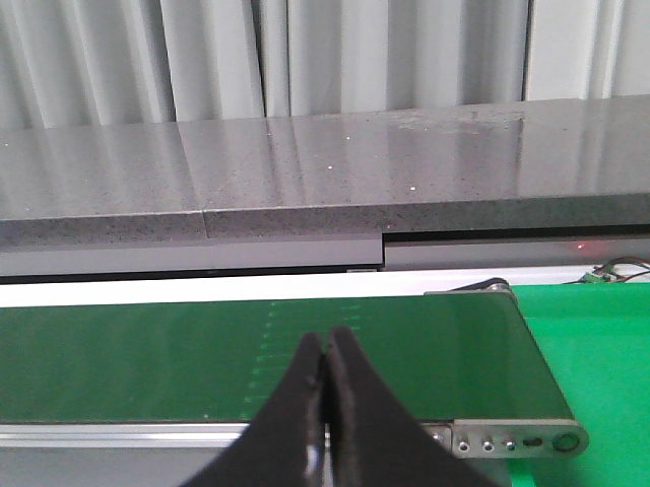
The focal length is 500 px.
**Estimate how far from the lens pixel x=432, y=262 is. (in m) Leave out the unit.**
0.645

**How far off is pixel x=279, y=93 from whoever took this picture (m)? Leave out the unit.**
1.194

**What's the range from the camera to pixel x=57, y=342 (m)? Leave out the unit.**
0.425

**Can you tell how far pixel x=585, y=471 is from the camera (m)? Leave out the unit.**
0.351

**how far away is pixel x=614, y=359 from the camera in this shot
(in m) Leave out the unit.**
0.452

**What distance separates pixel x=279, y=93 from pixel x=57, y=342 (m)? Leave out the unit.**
0.886

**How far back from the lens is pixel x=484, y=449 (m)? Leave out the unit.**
0.310

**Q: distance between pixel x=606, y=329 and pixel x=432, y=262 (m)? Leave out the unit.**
0.212

